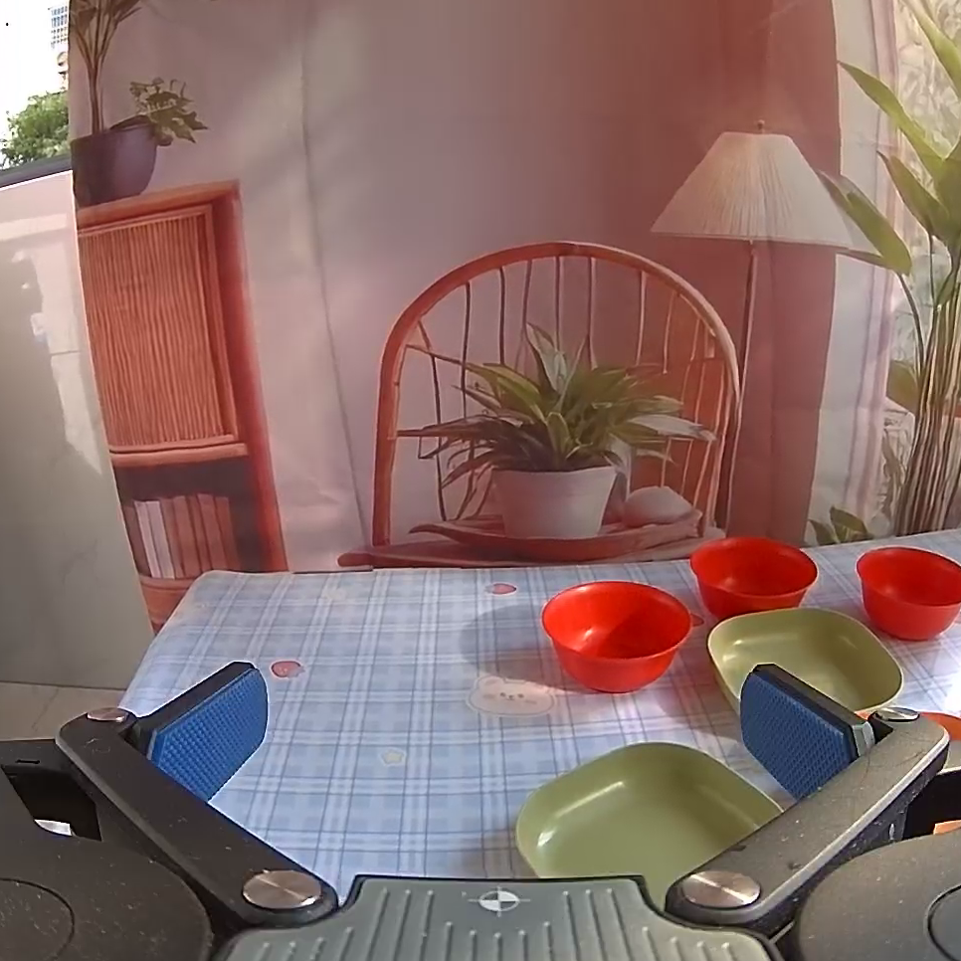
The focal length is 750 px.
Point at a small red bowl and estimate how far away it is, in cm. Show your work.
Location: (616, 636)
Edge pixels: (550, 637), (686, 637)
Apparent span = 686 - 550 = 136 px
Physical span: about 11.4 cm
Distance = focal length * physical span / apparent span = 750 * 11.4 / 136 = 62.9 cm
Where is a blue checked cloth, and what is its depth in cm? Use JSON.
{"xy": [423, 702], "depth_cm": 58.6}
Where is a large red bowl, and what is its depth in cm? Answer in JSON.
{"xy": [749, 573], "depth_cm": 70.9}
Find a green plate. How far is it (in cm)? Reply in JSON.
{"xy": [826, 649], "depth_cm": 60.1}
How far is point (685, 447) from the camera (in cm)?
88.7
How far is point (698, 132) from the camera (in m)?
0.732
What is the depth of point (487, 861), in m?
0.430
